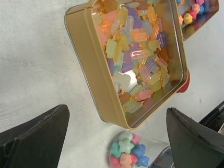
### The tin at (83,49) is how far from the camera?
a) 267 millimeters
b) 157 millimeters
a)

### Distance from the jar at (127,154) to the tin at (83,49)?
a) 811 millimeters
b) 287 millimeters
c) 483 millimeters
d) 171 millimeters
d)

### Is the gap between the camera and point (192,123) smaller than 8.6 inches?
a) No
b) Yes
b)

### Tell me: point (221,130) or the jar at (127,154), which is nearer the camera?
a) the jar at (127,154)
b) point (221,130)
b)

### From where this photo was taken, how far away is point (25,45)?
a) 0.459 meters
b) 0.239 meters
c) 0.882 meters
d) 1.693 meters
b)

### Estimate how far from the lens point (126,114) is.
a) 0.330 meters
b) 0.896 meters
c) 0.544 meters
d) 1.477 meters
a)

